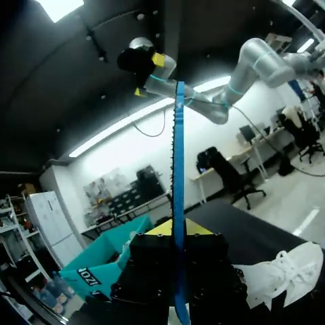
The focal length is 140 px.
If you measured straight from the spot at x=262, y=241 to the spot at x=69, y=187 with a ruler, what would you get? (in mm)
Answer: 4016 mm
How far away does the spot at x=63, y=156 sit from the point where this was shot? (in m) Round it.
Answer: 3.07 m
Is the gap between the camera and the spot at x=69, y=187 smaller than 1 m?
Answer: nope
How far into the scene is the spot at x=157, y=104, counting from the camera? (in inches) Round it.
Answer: 114 in
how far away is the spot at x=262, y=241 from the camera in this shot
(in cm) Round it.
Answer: 27 cm
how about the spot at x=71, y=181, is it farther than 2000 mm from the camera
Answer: yep
